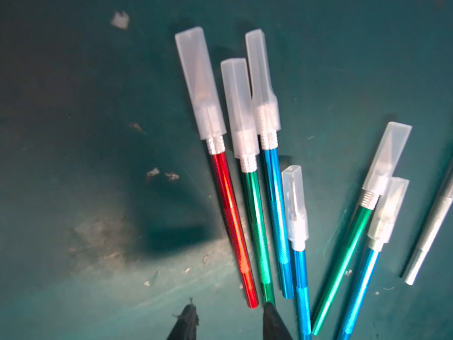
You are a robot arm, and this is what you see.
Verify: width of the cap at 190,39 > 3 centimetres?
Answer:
no
